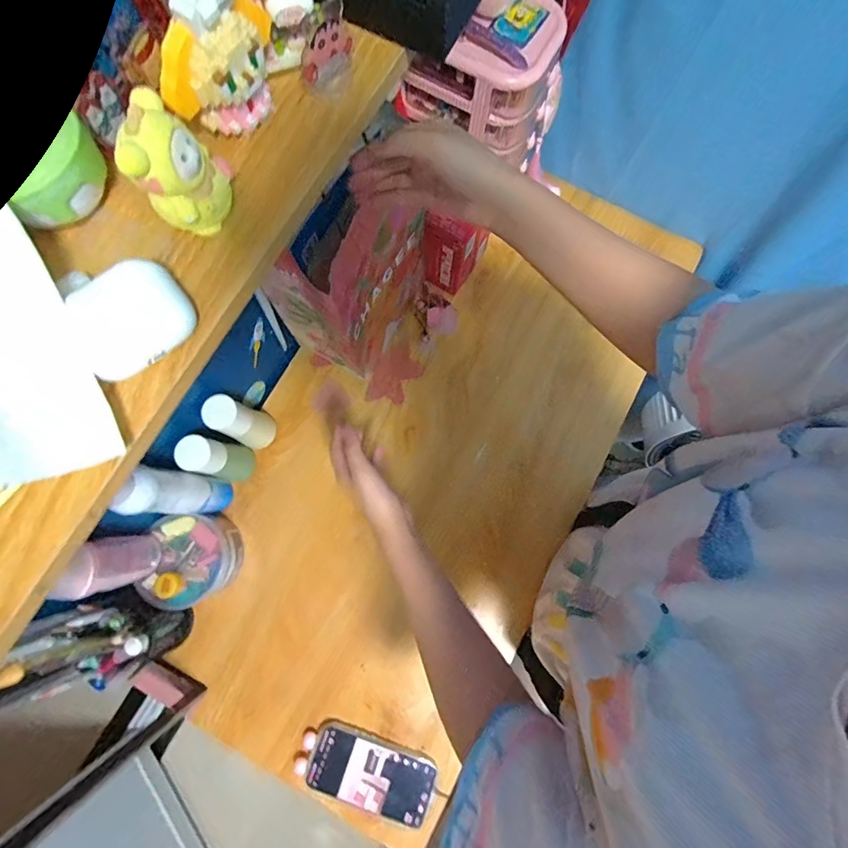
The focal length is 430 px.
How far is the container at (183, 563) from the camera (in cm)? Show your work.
Edges: (134, 583), (229, 583)
True size parallel to the image plane ≈ 13.2 cm
Size in pixels = 229 - 134 = 95 px
Depth = focal length · true size / size in pixels = 430 · 13.2 / 95 = 59.7 cm
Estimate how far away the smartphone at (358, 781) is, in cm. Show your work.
Edges: (302, 746), (433, 799)
True size parallel to the image plane ≈ 18.5 cm
Size in pixels = √((433 - 302)² + (799 - 746)²) = 141 px
Depth = focal length · true size / size in pixels = 430 · 18.5 / 141 = 56.4 cm
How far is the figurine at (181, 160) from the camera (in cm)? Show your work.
Edges: (123, 120), (222, 226)
True size parallel to the image plane ≈ 6.8 cm
Size in pixels = √((222 - 123)² + (226 - 120)²) = 145 px
Depth = focal length · true size / size in pixels = 430 · 6.8 / 145 = 20.2 cm
